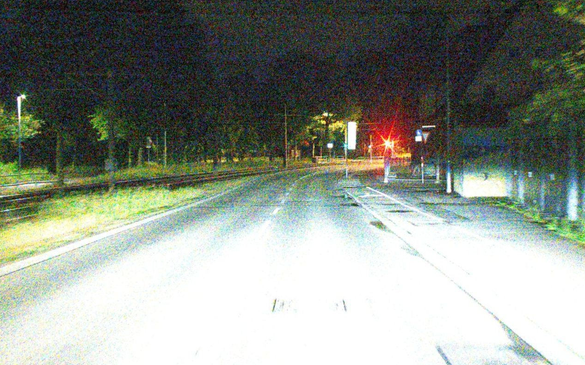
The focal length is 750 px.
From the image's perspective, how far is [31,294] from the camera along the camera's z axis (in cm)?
852

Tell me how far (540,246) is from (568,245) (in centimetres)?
43

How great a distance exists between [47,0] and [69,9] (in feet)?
8.28

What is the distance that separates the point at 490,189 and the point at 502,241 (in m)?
16.9

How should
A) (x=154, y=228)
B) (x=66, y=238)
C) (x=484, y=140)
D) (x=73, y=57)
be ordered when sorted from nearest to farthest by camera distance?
1. (x=66, y=238)
2. (x=154, y=228)
3. (x=484, y=140)
4. (x=73, y=57)

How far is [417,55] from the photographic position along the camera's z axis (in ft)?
238

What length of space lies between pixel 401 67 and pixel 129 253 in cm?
6551

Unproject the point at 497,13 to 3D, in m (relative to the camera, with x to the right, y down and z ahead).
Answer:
(17.00, -13.39, 61.01)

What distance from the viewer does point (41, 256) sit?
11.4 m

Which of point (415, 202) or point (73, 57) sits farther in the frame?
point (73, 57)

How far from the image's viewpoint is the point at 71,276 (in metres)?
9.84

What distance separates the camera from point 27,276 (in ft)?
32.2

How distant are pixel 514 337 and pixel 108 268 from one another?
19.3ft

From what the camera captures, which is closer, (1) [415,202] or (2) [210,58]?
(1) [415,202]

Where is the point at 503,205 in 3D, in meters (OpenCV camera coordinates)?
(6.23, 0.66, 21.80)

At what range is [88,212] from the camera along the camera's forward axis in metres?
16.4

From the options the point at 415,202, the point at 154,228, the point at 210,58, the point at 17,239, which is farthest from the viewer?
the point at 210,58

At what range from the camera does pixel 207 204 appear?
2452 centimetres

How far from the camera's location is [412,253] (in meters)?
12.4

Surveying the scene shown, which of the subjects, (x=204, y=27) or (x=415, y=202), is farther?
(x=204, y=27)

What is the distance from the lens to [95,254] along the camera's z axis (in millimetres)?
11972

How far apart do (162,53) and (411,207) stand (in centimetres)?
4496

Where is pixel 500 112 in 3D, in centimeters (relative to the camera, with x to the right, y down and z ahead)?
(829, -268, 2941)
